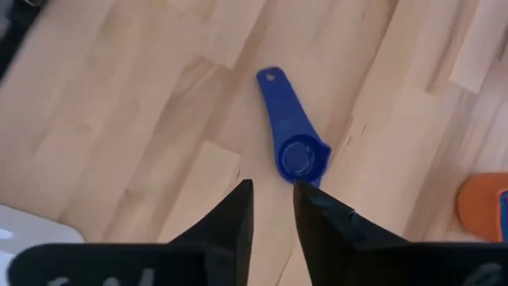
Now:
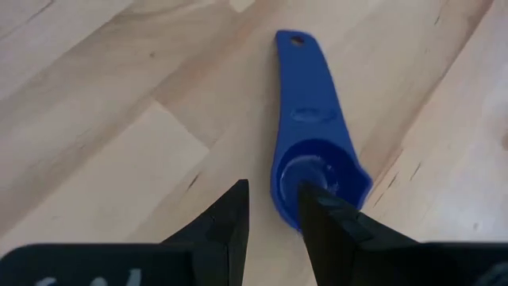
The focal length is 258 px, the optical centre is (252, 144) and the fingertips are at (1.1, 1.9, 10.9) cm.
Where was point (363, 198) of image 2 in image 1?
[327, 160]
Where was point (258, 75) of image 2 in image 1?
[253, 106]
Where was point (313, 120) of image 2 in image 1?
[290, 126]
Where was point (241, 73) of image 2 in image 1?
[244, 108]
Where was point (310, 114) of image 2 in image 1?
[288, 123]
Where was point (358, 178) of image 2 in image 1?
[323, 149]
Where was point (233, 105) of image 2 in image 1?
[245, 127]
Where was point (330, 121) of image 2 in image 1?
[300, 123]
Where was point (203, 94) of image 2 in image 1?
[228, 127]
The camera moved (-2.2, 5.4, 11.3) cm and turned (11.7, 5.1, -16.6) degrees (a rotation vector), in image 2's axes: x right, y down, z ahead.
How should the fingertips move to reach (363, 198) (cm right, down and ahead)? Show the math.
In image 1: (327, 160)
Lens distortion: small
With the camera's turn undone = (327, 160) rotated by (-11.7, -5.1, 16.6) degrees = (290, 231)
Parallax in x = 290 - 363 = -73 px
Pixels from centre = 290 - 252 = 38 px
Depth = (focal length · move right - pixels from centre · move ahead) / parallax = (258 · (-2.2) - 38 · 11.3) / (-73) = (-567.6 - 429.4) / (-73) = -997 / (-73) = 13.7 cm
Right of the camera = (x - centre x) · depth / focal length = (363 - 252) · 13.7 / 258 = 5.9 cm
Down from the camera = (y - centre y) · depth / focal length = (198 - 144) · 13.7 / 258 = 2.9 cm
From the fingertips = (right, down, depth) - fingertips = (5.9, 2.9, 13.7) - (1.1, 1.9, 10.9) = (4.8, 1.0, 2.8) cm
Between the fingers? no
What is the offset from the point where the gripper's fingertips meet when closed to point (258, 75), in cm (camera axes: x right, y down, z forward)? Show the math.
In image 1: (253, 106)
Lens distortion: small
With the camera's turn undone = (253, 106) rotated by (-11.7, -5.1, 16.6) degrees = (234, 157)
Parallax in y = 157 - 75 = 82 px
Pixels from centre = 157 - 144 = 13 px
Depth = (focal length · move down - pixels from centre · move ahead) / parallax = (258 · 5.4 - 13 · 11.3) / 82 = (1393.2 - 146.9) / 82 = 1246.3 / 82 = 15.2 cm
Right of the camera = (x - centre x) · depth / focal length = (258 - 252) · 15.2 / 258 = 0.4 cm
Down from the camera = (y - centre y) · depth / focal length = (75 - 144) · 15.2 / 258 = -4.1 cm
From the fingertips = (right, down, depth) - fingertips = (0.4, -4.1, 15.2) - (1.1, 1.9, 10.9) = (-0.7, -6.0, 4.3) cm
Between the fingers? no
